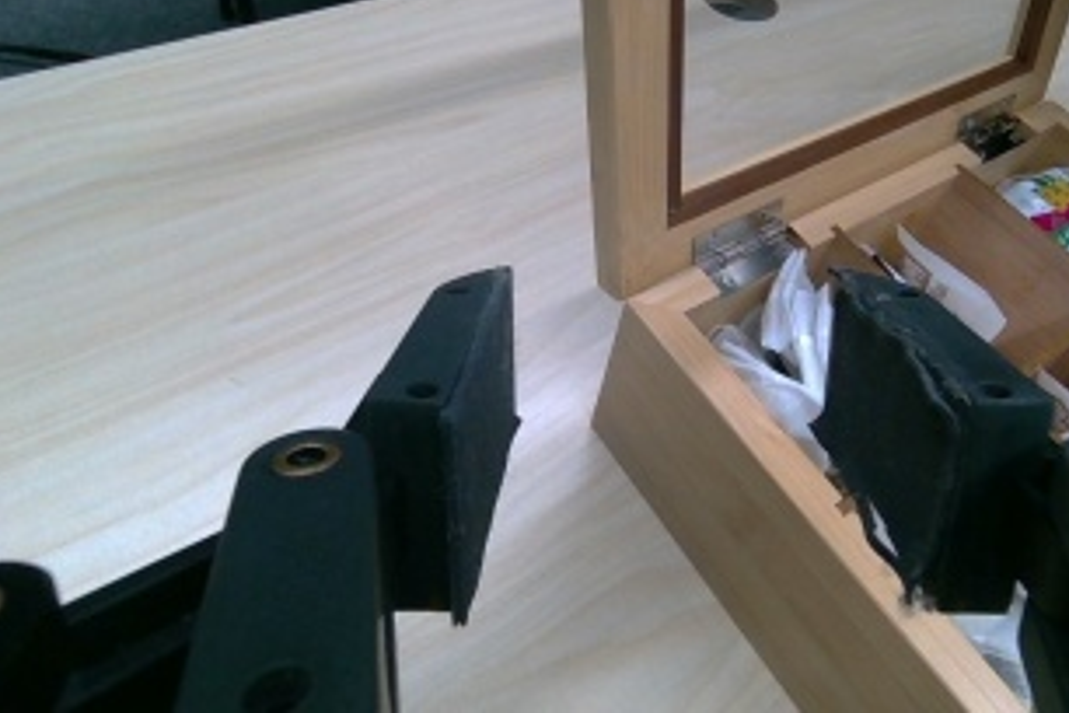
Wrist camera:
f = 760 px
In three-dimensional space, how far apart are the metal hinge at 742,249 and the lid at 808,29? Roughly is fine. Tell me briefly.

Around 7 centimetres, point to point.

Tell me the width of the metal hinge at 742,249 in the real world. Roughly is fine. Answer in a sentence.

It's about 2 centimetres across.

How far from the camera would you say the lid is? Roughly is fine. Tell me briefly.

23 centimetres, roughly.

